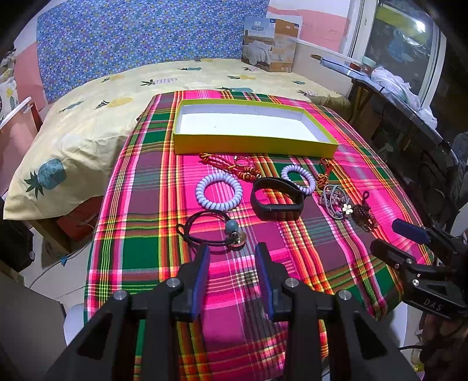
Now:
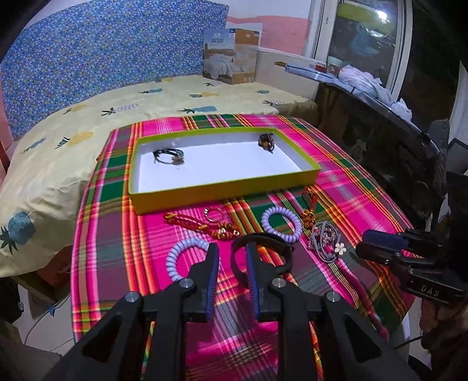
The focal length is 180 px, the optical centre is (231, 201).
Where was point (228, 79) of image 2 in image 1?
[266, 67]
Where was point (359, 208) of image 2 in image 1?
[371, 188]
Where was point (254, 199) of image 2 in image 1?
[277, 157]
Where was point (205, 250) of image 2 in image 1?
[231, 184]
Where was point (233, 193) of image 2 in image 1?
[260, 150]
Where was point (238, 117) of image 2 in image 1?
[272, 97]
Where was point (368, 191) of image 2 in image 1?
[383, 179]
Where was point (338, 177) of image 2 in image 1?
[356, 160]
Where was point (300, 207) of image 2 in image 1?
[316, 171]
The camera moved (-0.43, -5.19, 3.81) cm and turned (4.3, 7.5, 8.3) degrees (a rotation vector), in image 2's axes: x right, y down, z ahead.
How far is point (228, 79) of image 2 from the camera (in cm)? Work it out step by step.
Match in image 1: (266, 67)
Lens distortion: too large to triangulate
Estimated depth ≈ 125.1 cm
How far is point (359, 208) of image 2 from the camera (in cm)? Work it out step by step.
Match in image 1: (371, 188)
Lens distortion: too large to triangulate
Estimated depth ≈ 26.1 cm
